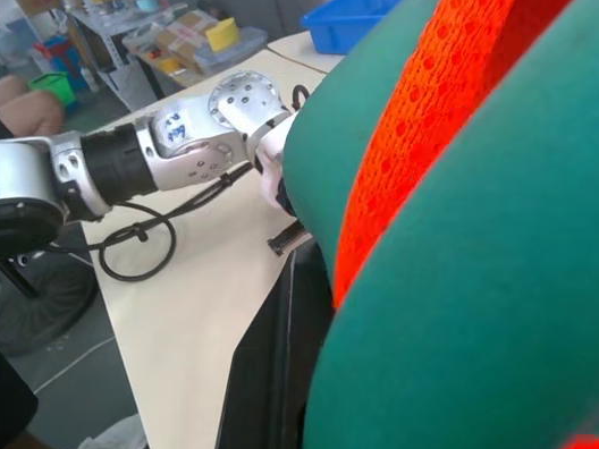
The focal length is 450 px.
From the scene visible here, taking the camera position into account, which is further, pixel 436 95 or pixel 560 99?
pixel 436 95

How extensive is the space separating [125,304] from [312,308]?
0.336 meters

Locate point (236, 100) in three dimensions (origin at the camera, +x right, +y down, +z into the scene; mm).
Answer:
(-47, -92, 332)

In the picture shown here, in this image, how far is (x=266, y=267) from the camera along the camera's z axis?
1.166 feet

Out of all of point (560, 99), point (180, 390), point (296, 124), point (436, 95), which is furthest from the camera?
point (180, 390)

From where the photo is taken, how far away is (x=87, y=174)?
32.0 cm

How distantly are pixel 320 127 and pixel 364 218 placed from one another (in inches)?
0.99

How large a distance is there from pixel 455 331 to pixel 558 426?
1.7 cm

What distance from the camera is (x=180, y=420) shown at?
0.280 m

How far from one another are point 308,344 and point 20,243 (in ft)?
1.008

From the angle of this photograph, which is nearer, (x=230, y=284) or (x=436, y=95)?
(x=436, y=95)

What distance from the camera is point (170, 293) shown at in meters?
0.367

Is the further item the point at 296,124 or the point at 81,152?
the point at 81,152

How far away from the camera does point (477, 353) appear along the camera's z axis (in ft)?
0.153

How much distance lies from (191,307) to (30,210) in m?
0.129

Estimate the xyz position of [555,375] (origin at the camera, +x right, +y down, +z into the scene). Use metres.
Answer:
(0.027, 0.016, 0.046)

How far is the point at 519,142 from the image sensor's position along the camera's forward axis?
0.045 metres

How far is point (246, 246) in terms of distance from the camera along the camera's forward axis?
15.03 inches

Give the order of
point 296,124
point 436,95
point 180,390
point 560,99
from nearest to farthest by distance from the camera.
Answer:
point 560,99, point 436,95, point 296,124, point 180,390

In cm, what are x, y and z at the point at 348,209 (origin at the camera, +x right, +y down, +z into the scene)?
(0.7, -0.2, 6.7)

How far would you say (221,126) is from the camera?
0.329m

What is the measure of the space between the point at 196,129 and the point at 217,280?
11.9 cm

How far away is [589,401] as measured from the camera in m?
0.049
